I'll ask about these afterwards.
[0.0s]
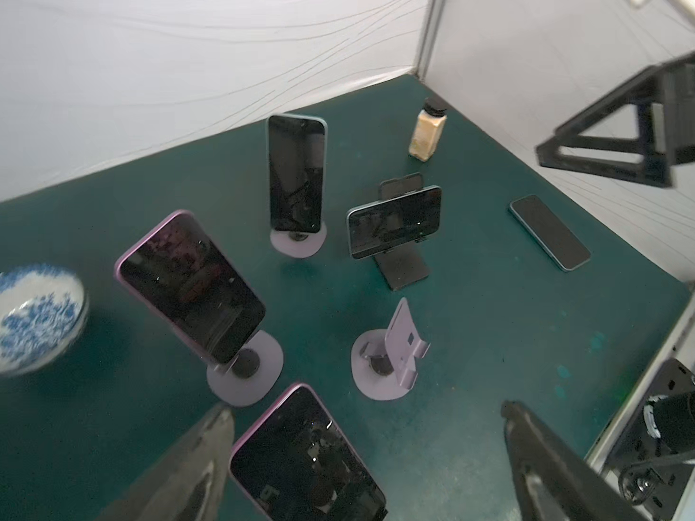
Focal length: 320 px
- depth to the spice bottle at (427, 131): 56.7 cm
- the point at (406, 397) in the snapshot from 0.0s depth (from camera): 39.7 cm
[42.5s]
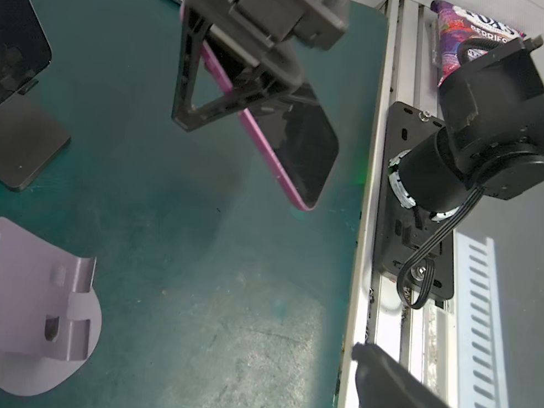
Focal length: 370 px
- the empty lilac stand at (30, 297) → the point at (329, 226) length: 26.6 cm
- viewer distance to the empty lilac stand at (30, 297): 18.0 cm
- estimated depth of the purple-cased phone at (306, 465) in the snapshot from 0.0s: 25.0 cm
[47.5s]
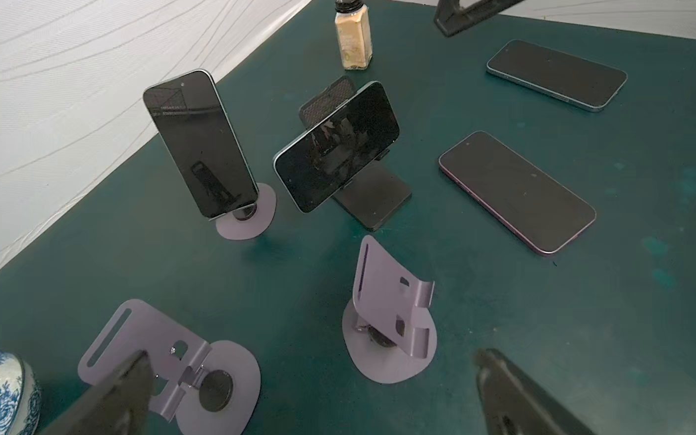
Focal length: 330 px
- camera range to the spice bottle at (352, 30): 47.8 cm
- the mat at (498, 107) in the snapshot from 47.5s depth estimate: 44.3 cm
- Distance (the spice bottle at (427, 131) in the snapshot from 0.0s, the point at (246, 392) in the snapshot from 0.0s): 48.6 cm
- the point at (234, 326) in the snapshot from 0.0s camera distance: 33.8 cm
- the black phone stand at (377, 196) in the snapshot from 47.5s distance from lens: 39.8 cm
